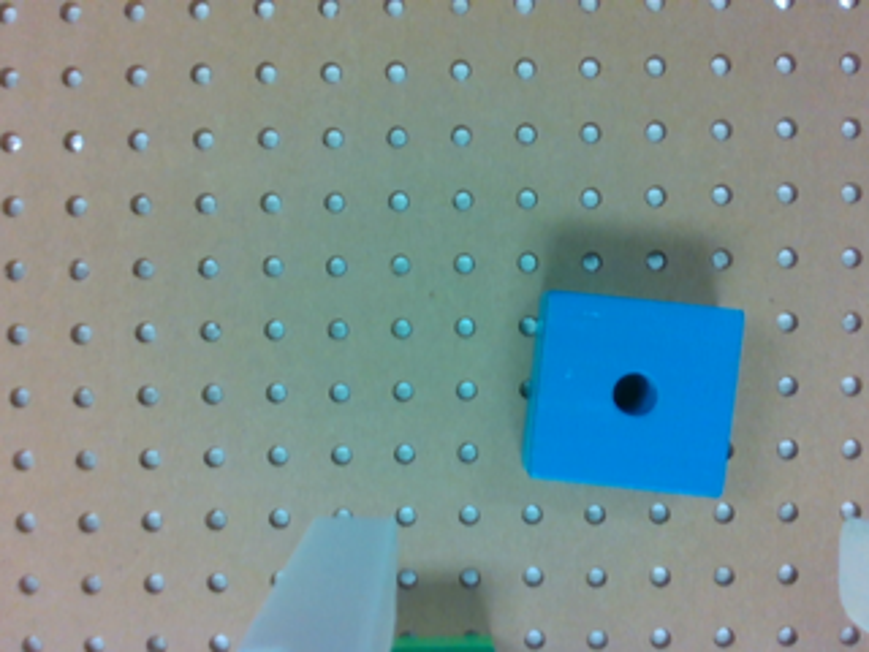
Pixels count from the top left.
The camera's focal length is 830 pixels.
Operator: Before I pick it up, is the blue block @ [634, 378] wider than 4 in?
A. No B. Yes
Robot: A
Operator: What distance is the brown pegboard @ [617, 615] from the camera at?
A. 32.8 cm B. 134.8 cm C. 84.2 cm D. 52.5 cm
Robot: A
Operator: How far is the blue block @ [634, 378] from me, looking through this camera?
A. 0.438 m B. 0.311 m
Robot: B
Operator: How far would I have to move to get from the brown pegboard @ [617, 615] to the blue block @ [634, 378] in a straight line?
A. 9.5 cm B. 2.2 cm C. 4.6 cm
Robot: A
